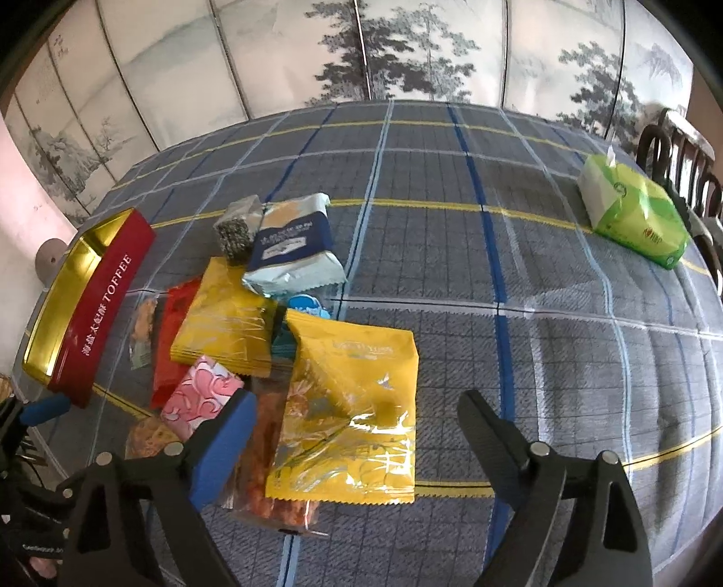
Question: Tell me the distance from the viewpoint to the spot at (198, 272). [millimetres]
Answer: 219 millimetres

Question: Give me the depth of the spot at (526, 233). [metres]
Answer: 0.196 metres

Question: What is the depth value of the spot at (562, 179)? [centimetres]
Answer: 23.8 centimetres

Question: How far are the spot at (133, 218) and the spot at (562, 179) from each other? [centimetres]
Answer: 51.0 centimetres

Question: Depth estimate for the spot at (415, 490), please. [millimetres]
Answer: 118 millimetres

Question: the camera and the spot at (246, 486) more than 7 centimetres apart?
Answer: Yes

